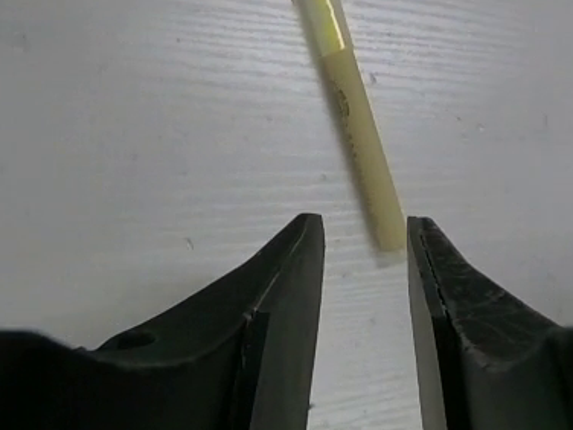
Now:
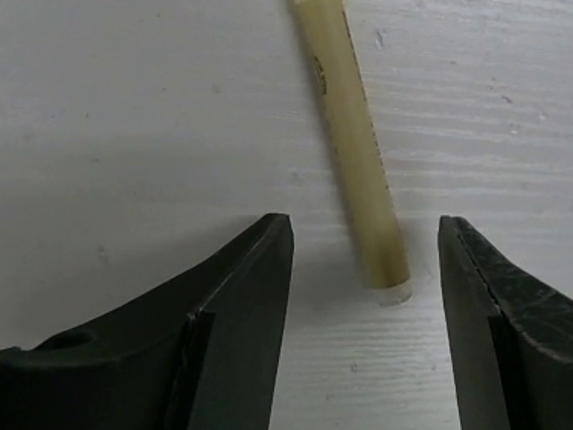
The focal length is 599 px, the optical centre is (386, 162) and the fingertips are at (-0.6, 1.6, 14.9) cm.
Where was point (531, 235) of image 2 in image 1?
[484, 212]
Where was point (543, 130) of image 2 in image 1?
[483, 138]
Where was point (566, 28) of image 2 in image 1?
[489, 69]
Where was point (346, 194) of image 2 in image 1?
[361, 188]
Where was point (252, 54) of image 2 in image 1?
[294, 91]
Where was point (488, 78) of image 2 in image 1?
[445, 104]
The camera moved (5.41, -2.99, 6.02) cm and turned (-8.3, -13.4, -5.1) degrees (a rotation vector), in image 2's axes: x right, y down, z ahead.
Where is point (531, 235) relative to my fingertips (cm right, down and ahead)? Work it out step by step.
In image 1: (484, 212)
Lens distortion: small
Without the rotation = (484, 212) rotated by (8.3, 13.4, 5.1) degrees = (635, 141)
Parallax in x = 635 - 531 = 104 px
Pixels from centre = 635 - 386 = 249 px
Depth = (focal length · move right - pixels from centre · move ahead) / parallax = (599 · 5.41 - 249 · 6.02) / 104 = (3240.59 - 1498.98) / 104 = 1741.61 / 104 = 16.7 cm
Right of the camera = (x - centre x) · depth / focal length = (531 - 386) · 16.7 / 599 = 4.0 cm
Down from the camera = (y - centre y) · depth / focal length = (235 - 162) · 16.7 / 599 = 2.0 cm
Offset = (right, down, depth) - fingertips = (4.0, 2.0, 16.7) - (-0.6, 1.6, 14.9) = (4.6, 0.4, 1.8) cm
Would the fingertips close on that exact spot? maybe
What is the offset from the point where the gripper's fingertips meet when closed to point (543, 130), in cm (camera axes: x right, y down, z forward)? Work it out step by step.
In image 1: (483, 138)
Lens distortion: small
Without the rotation = (483, 138) rotated by (8.3, 13.4, 5.1) degrees = (644, 61)
Parallax in x = 644 - 543 = 101 px
Pixels from centre = 644 - 386 = 258 px
Depth = (focal length · move right - pixels from centre · move ahead) / parallax = (599 · 5.41 - 258 · 6.02) / 101 = (3240.59 - 1553.16) / 101 = 1687.43 / 101 = 16.7 cm
Right of the camera = (x - centre x) · depth / focal length = (543 - 386) · 16.7 / 599 = 4.4 cm
Down from the camera = (y - centre y) · depth / focal length = (130 - 162) · 16.7 / 599 = -0.9 cm
Offset = (right, down, depth) - fingertips = (4.4, -0.9, 16.7) - (-0.6, 1.6, 14.9) = (5.0, -2.5, 1.8) cm
Would the fingertips close on that exact spot? no
